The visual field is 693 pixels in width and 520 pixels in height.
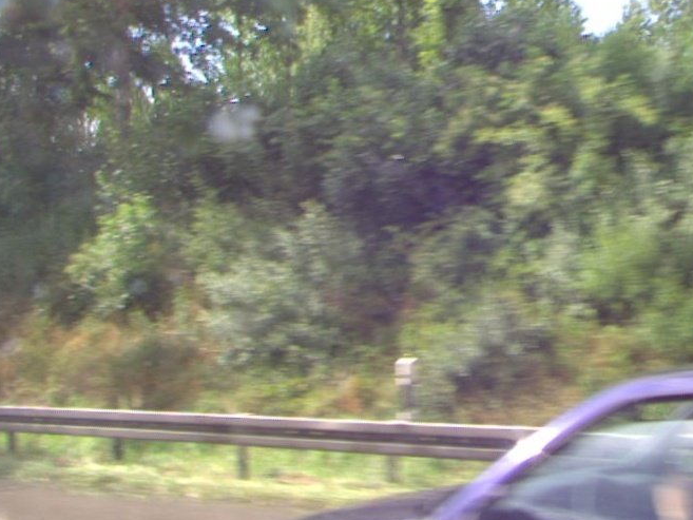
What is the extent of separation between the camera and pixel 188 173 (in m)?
21.4

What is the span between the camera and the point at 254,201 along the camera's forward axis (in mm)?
20426

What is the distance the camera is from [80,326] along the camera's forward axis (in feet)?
63.8

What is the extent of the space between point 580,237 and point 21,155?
48.9ft

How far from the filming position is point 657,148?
48.9ft

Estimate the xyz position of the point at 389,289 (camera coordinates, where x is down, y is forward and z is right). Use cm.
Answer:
(44, 1582, 69)

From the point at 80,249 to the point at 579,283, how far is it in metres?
11.4

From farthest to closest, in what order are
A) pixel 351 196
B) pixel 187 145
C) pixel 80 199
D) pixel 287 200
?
pixel 80 199 > pixel 187 145 > pixel 287 200 > pixel 351 196

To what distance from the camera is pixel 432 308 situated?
1460 cm

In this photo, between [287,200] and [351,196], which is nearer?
[351,196]

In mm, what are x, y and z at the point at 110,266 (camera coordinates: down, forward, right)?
(142, 19706, -4237)

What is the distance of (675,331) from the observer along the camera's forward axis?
11.8 metres

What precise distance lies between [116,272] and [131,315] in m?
0.85

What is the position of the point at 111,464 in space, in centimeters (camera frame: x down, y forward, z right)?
(218, 1172, -254)

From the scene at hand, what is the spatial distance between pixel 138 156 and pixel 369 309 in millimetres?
7923

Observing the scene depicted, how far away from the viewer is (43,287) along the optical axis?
2064 centimetres

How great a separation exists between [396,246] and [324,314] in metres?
1.43

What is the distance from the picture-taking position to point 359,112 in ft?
61.7

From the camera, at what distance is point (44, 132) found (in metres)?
24.5

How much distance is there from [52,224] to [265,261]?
8626 mm

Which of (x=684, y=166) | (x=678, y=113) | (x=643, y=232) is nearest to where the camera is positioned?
(x=643, y=232)

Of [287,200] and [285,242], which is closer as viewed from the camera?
[285,242]

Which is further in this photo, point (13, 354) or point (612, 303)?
point (13, 354)
